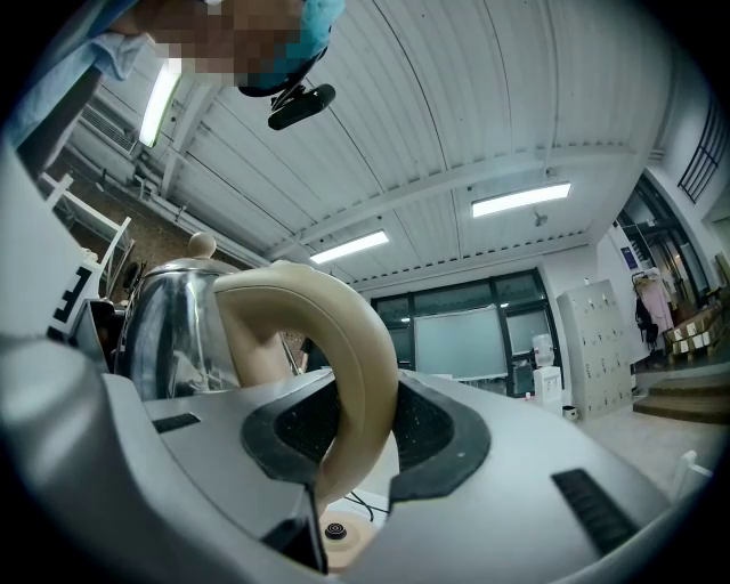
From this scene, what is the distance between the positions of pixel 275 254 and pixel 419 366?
10.747 feet

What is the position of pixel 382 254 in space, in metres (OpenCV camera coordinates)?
(0.285, -0.555, 3.028)

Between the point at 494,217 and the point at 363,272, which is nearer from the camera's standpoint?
the point at 494,217

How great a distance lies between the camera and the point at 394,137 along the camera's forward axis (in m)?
1.283

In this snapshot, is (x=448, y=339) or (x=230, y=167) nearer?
(x=230, y=167)

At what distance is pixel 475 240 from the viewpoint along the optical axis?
2.526m

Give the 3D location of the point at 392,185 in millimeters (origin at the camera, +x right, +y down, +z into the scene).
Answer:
(295, -1131, 1768)

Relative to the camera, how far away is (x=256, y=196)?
1842mm

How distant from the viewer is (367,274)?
369.9 centimetres

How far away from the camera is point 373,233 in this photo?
2.006m

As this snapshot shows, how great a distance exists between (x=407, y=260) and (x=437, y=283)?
82.7cm

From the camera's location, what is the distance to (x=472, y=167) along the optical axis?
1.370 meters

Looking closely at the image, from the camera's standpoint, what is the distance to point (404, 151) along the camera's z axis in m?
1.402

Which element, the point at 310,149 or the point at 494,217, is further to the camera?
the point at 494,217

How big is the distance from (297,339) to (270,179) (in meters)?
2.857

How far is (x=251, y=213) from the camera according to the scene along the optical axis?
6.928 ft

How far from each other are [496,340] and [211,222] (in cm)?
522.5

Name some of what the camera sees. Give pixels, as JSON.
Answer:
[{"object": "curved handle", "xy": [354, 366]}]
